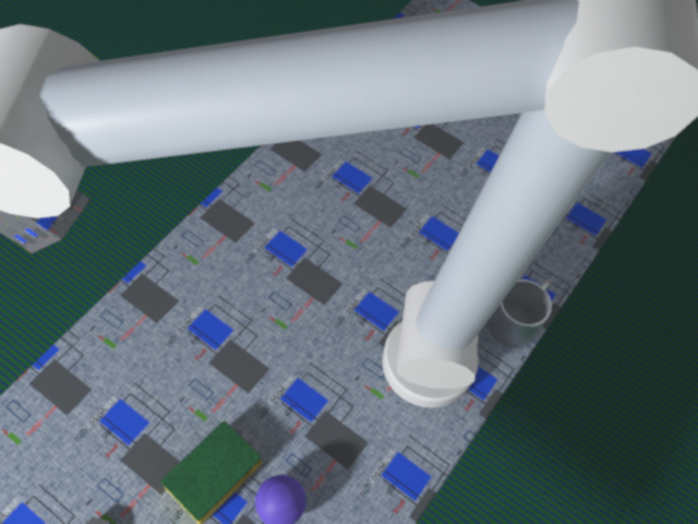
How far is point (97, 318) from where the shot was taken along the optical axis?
1.129m

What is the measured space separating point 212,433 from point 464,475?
97.8 cm

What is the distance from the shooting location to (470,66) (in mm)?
526

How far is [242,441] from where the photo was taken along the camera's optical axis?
101.5cm

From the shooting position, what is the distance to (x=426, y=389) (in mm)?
1066

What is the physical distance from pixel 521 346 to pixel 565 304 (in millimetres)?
993

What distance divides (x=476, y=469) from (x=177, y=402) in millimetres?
996

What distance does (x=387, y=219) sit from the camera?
1.243 meters

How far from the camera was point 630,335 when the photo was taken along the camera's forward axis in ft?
6.687

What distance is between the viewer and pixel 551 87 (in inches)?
20.45

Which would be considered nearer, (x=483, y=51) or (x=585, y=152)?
(x=483, y=51)

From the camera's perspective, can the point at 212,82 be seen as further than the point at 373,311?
No

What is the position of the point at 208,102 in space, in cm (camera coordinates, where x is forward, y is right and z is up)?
(55.2, -10.4, 11.8)

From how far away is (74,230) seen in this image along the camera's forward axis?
2.101m

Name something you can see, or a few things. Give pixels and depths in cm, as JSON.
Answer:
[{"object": "sponge", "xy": [212, 472], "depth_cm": 99.3}, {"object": "ball", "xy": [280, 500], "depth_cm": 94.9}, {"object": "mug", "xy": [522, 309], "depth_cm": 117.1}]

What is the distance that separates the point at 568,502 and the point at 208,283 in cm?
113.0

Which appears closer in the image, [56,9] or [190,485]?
[190,485]

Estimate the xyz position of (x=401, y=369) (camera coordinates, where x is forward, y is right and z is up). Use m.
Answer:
(1.006, 0.071, -0.145)
